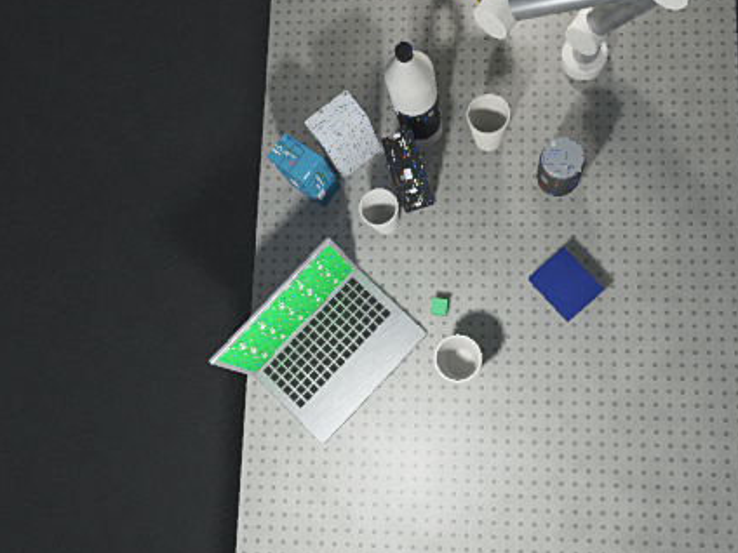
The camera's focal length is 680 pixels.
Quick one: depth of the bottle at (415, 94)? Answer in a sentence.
The distance between the lens and the bottle at (415, 94) is 1.21 metres.
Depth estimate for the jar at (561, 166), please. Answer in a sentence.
From the lens, the jar at (561, 166) is about 1.26 metres away.
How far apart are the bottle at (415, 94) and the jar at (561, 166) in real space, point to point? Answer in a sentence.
A straight line from the bottle at (415, 94) to the jar at (561, 166) would be 0.31 metres long.
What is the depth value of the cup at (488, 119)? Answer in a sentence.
In camera coordinates, the cup at (488, 119) has a depth of 1.40 metres.
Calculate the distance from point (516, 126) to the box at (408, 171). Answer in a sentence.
The box at (408, 171) lies at a distance from point (516, 126) of about 0.31 metres.
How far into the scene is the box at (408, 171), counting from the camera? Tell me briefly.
The box at (408, 171) sits 1.26 metres from the camera.
